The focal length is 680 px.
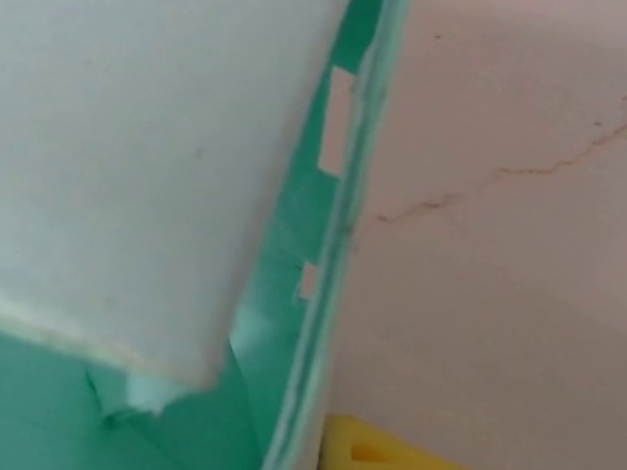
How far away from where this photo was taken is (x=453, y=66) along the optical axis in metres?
0.159

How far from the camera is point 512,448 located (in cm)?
13.0

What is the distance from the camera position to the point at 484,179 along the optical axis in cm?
14.9

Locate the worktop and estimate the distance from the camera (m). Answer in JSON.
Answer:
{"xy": [620, 4], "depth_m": 0.165}

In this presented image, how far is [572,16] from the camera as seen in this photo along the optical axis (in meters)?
0.164

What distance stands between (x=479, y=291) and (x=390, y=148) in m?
0.037

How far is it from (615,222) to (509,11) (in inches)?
2.27

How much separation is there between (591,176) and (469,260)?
3.4 cm

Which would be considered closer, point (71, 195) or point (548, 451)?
point (71, 195)

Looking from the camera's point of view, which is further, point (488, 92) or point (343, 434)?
point (488, 92)

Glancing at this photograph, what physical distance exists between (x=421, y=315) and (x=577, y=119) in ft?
0.191

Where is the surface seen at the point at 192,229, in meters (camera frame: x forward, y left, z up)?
(0.048, 0.009, 0.000)

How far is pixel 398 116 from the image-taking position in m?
0.155

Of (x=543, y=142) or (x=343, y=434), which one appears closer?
(x=343, y=434)

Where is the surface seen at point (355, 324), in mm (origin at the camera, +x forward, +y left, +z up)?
(138, -8, -18)

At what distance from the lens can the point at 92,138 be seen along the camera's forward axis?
0.166 ft

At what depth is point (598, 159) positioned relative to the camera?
150 millimetres

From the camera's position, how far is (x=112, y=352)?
0.045m
